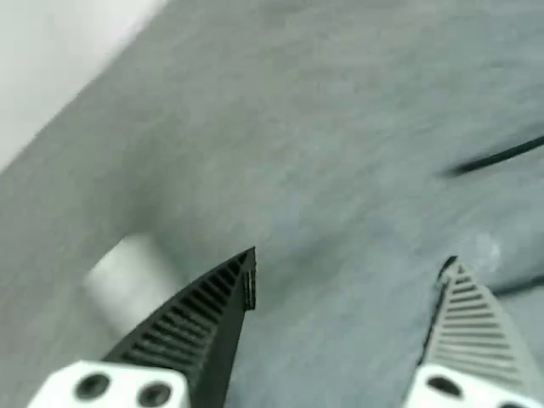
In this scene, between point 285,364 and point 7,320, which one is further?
point 7,320

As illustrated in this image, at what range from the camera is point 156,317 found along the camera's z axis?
0.094 meters

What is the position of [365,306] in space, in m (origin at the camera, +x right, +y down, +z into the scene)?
(0.041, 0.044, 0.167)

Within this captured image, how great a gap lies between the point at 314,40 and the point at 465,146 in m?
0.082

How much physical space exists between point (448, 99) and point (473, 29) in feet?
0.093

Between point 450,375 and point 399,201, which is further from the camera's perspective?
point 399,201

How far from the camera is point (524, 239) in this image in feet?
0.471

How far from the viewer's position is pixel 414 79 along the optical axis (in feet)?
0.526

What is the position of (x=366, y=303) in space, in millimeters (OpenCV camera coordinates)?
(41, 43, 167)

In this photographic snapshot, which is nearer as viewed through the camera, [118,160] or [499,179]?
[499,179]

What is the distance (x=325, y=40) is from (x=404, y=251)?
101mm

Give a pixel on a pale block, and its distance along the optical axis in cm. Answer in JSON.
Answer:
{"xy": [128, 277], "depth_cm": 21.2}

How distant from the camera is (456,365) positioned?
79 millimetres

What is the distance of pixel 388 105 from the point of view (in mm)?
164

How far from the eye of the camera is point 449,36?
155mm

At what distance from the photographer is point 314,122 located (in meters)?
0.178

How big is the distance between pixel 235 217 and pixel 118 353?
0.114m

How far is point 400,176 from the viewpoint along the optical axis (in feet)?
0.531
